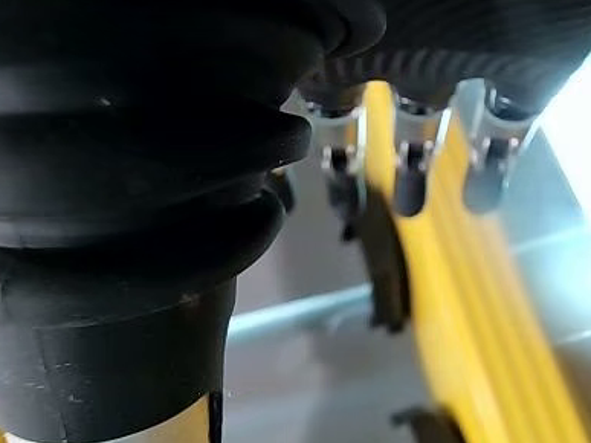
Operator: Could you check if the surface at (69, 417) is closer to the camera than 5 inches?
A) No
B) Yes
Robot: B
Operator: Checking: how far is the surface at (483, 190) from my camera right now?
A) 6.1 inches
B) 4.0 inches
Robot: A
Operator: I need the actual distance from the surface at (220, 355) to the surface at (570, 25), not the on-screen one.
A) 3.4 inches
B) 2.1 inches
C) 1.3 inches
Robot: A
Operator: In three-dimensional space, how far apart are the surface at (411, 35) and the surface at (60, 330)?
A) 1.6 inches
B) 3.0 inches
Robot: B
